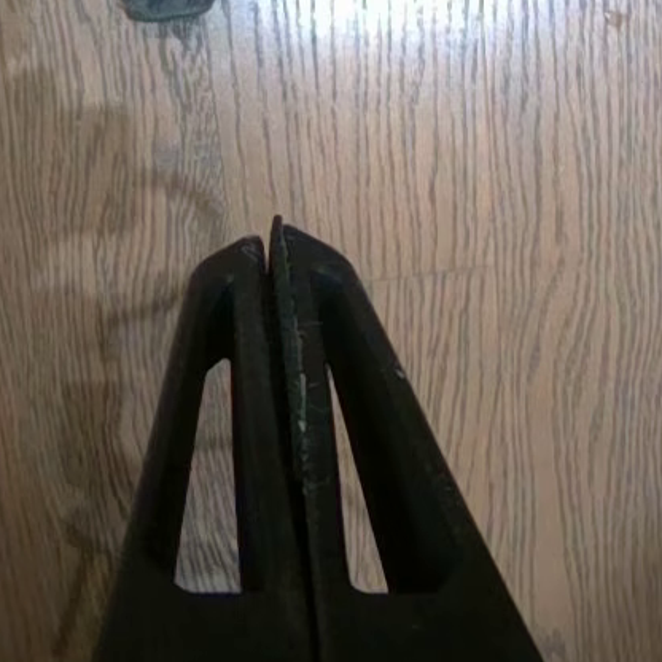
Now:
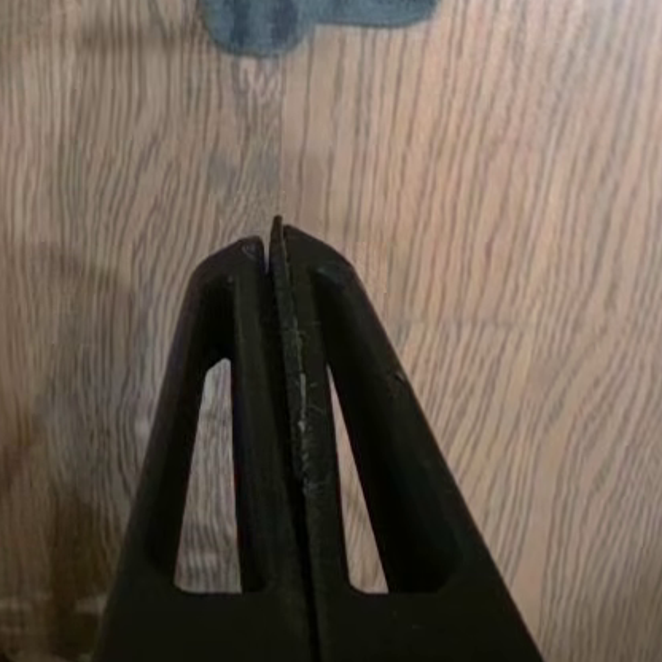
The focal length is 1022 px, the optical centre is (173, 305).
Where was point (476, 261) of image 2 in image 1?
[423, 209]
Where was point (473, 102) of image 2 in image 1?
[386, 51]
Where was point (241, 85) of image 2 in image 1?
[170, 65]
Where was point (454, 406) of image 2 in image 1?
[433, 367]
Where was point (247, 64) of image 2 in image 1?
[172, 44]
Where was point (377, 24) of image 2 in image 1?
out of view
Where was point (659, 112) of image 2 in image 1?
[560, 34]
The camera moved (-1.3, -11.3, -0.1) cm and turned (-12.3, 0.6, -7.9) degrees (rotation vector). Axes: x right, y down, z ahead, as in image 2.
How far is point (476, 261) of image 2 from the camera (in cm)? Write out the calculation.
In image 1: (423, 209)
Lens distortion: small
With the camera's turn undone = (423, 209) rotated by (12.3, -0.6, 7.9) degrees = (448, 18)
Disparity in y = 18 − 261 = -243 px
Pixels from centre = 18 − 305 = -287 px
Depth = (focal length × move down − pixels from centre × move ahead) ÷ disparity = (1022 × (-11.3) − (-287) × (-0.1)) ÷ (-243) = (-11548.6 − 28.7) ÷ (-243) = -11577.3 ÷ (-243) = 47.6 cm
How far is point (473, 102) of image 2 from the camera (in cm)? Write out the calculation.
In image 1: (386, 51)
Lens distortion: small
With the camera's turn undone = (386, 51) rotated by (12.3, -0.6, 7.9) degrees = (442, -163)
Disparity in y = -163 − 102 = -265 px
Pixels from centre = -163 − 305 = -468 px
Depth = (focal length × move down − pixels from centre × move ahead) ÷ disparity = (1022 × (-11.3) − (-468) × (-0.1)) ÷ (-265) = (-11548.6 − 46.8) ÷ (-265) = -11595.4 ÷ (-265) = 43.8 cm
